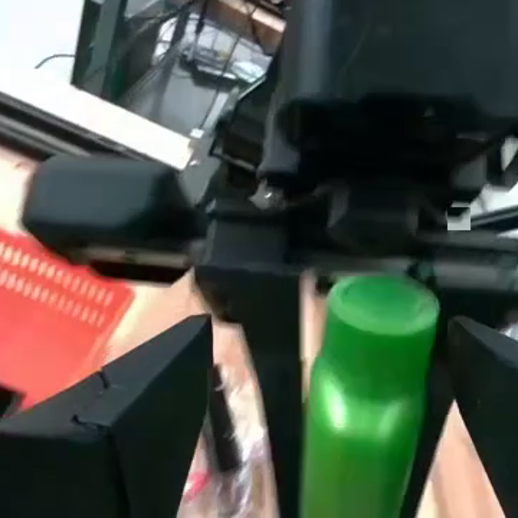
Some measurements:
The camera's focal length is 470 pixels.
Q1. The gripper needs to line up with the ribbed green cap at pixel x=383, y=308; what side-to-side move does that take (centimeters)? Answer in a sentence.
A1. Compared with the fingertips, the ribbed green cap at pixel x=383, y=308 sits off to the side by 1.0 cm to the right.

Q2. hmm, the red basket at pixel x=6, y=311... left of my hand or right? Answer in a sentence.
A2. With the gripper as reference, the red basket at pixel x=6, y=311 sits to the left.

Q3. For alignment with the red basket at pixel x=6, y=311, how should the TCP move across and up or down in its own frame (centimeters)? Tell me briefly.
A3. It's 23.9 cm to the left and 10.8 cm down.

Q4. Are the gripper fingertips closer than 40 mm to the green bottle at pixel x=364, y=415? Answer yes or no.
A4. yes

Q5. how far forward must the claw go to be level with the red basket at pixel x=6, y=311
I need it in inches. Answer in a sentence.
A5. The approach depth from the fingertips to the red basket at pixel x=6, y=311 is about 9.4 in.

